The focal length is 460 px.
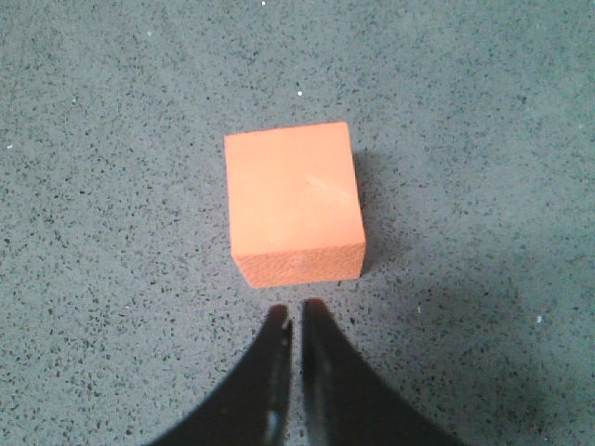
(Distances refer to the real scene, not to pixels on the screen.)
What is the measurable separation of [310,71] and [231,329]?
17.7 cm

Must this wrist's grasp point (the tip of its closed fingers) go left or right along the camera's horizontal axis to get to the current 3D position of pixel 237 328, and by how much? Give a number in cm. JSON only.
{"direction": "left", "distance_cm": 3.3}

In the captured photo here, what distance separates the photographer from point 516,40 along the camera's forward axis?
12.23 inches

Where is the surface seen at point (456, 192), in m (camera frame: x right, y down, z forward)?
(0.094, -0.011, 0.267)

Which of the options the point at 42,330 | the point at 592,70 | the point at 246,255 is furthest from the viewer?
the point at 592,70

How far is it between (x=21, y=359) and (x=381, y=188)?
217 mm

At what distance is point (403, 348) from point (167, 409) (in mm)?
122

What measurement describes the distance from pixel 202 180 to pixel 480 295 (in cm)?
17.1

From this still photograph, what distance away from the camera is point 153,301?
251 mm

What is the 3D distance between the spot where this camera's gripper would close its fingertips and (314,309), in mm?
7

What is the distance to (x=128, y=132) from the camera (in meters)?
0.299

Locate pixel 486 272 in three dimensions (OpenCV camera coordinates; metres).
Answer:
(0.103, 0.032, 0.247)

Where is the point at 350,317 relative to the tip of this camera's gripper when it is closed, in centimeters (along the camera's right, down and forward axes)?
(2.7, 2.4, 12.6)

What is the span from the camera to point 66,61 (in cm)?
32.6

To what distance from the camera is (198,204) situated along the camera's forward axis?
27.4 cm

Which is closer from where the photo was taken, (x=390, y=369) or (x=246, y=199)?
(x=246, y=199)

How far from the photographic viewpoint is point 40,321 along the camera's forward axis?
0.822ft

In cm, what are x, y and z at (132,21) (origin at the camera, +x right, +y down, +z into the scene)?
(-11.9, -14.0, 33.9)

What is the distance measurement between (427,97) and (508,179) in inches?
2.88

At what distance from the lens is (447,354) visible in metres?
0.231

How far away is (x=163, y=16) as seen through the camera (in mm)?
339

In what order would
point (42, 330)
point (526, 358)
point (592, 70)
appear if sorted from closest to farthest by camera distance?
point (526, 358) < point (42, 330) < point (592, 70)

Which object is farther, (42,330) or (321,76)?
(321,76)

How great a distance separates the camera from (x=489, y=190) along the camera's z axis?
0.875 ft

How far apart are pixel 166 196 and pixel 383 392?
22.7 cm

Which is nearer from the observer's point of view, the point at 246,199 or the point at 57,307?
the point at 246,199

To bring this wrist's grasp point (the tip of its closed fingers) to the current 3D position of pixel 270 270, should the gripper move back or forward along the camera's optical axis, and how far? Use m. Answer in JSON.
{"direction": "forward", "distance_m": 0.106}
